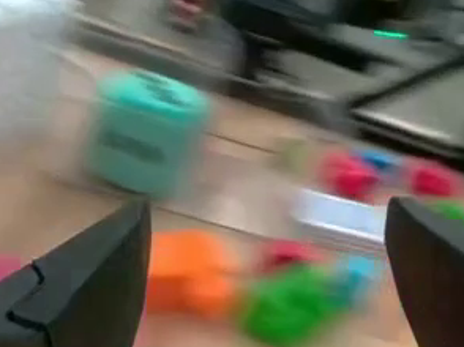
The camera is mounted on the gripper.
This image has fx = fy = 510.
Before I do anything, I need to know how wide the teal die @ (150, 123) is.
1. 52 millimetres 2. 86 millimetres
2.
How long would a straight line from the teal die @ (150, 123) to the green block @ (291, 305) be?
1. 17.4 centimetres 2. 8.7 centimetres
1.
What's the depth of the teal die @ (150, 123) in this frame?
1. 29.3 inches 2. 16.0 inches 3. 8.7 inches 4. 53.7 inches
2.
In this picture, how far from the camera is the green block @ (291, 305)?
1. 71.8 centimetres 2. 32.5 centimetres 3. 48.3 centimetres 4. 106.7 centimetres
2.
